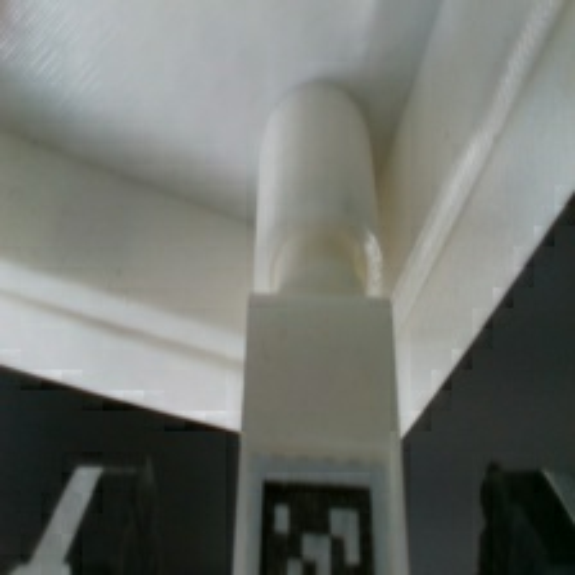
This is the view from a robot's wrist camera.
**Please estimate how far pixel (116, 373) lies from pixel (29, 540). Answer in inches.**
7 inches

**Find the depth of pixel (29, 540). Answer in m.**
0.25 metres

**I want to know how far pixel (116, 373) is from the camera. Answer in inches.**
5 inches

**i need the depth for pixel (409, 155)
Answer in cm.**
11 centimetres

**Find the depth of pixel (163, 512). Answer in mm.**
235 millimetres

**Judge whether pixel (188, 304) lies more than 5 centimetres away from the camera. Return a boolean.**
true

